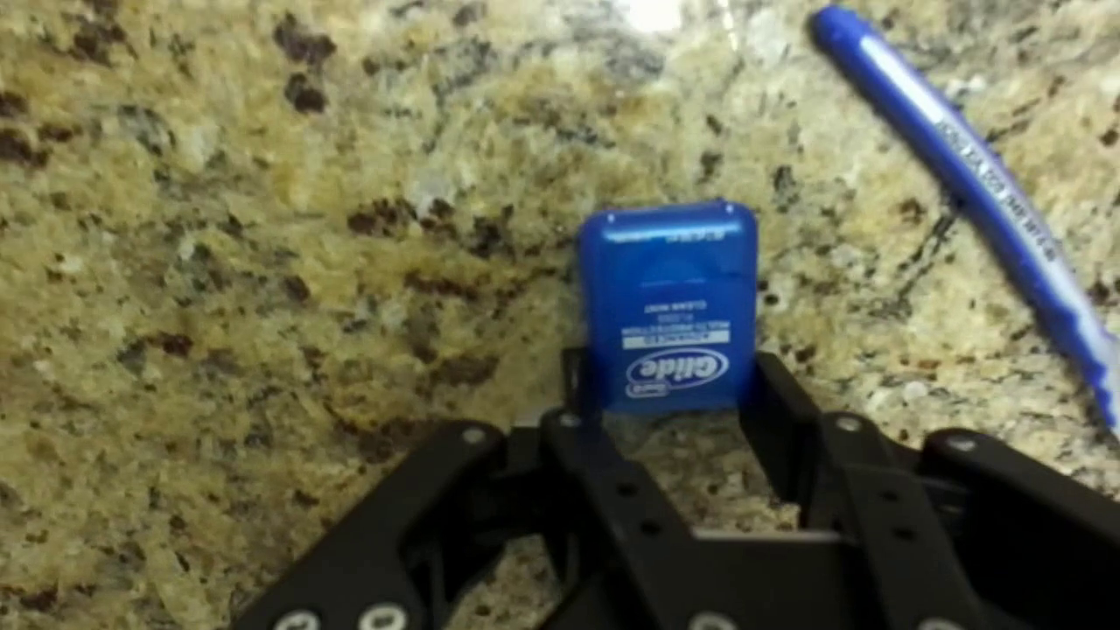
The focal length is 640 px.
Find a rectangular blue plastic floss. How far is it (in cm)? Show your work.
Position in the image: (670, 292)
Endpoints: (664, 206), (682, 410)
Apparent size = sqrt((682 - 664)^2 + (410 - 206)^2) = 205 px
True size ≈ 5.1 cm
Depth = focal length * true size / apparent size = 640 * 5.1 / 205 = 15.9 cm
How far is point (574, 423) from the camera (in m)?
0.12
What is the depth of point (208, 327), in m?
0.17
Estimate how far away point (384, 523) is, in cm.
9.4
